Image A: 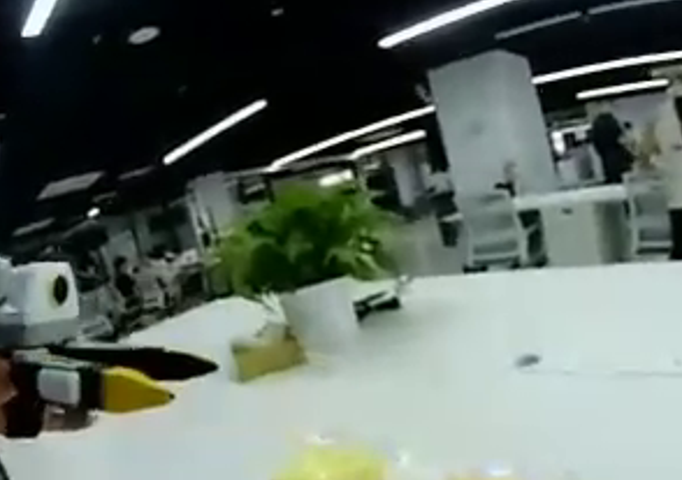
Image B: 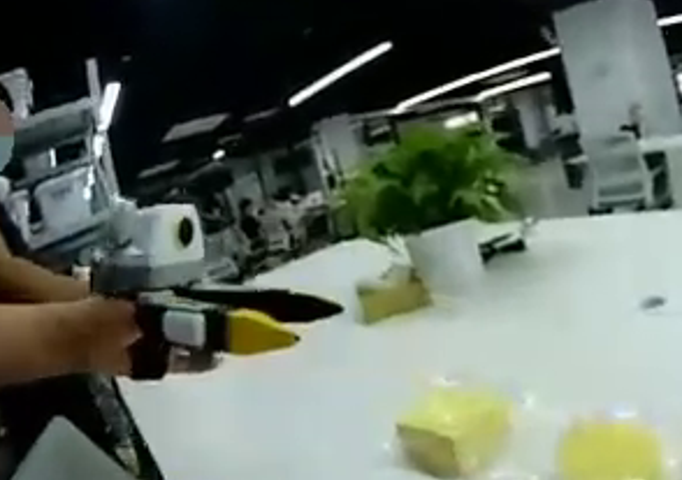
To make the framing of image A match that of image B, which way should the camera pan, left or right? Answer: Left
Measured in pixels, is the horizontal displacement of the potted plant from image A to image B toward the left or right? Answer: Right
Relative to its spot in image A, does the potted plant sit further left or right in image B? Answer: Right
